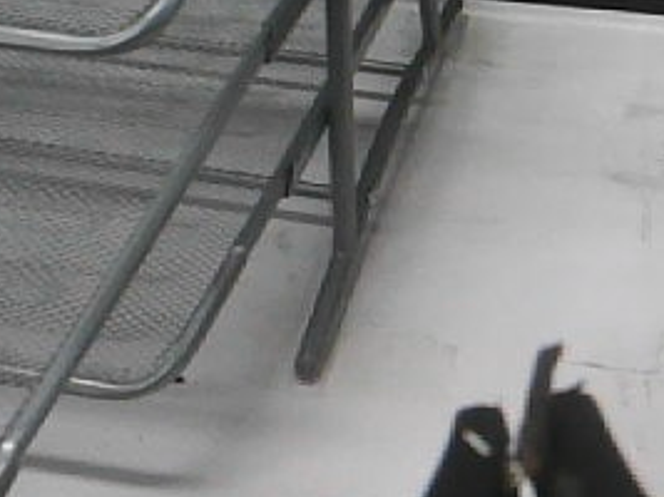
> Between the point at (x=523, y=267) and the point at (x=647, y=448), which is further from where the shot was taken?
point at (x=523, y=267)
> Of the point at (x=627, y=43) and the point at (x=279, y=242), which has the smaller depth?
point at (x=279, y=242)
> I want to know how far the point at (x=354, y=433) is from the camera. [inches] Roughly is fine.
18
> Please compute the straight-line distance between the point at (x=627, y=43) and the point at (x=647, y=448). [inches] Roughly is fine.
11
> The point at (x=369, y=58) — depth? [inches] Roughly is fine.
24
